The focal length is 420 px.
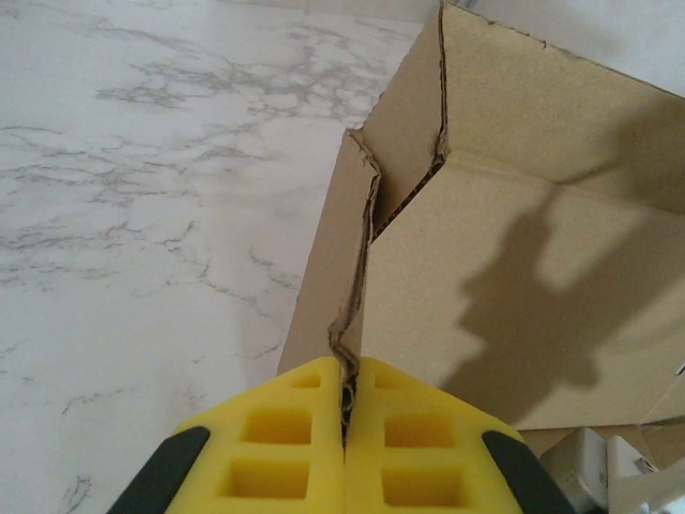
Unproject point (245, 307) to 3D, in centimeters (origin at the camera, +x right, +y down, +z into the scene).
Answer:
(-5.7, 3.1, 25.1)

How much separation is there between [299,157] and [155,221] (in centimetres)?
13.8

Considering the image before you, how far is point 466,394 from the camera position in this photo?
212 millimetres

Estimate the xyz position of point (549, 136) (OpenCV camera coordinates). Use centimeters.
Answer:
(7.1, -4.0, 14.2)

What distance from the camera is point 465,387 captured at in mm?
209

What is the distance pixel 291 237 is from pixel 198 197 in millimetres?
70

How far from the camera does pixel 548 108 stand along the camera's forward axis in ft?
0.43

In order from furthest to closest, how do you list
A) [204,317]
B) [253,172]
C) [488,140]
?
[253,172] > [204,317] > [488,140]

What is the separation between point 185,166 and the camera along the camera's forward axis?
30.3 centimetres

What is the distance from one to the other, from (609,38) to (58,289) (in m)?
0.69

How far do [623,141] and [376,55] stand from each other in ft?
1.51

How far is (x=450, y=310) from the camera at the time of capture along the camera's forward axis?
0.18 metres

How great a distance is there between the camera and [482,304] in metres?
0.19

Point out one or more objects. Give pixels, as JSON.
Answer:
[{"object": "box", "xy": [514, 278]}]

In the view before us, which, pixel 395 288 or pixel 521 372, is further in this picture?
pixel 521 372

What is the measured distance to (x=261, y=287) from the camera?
0.866 ft

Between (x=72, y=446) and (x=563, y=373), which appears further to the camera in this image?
(x=563, y=373)

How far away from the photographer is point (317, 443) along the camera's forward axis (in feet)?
0.20
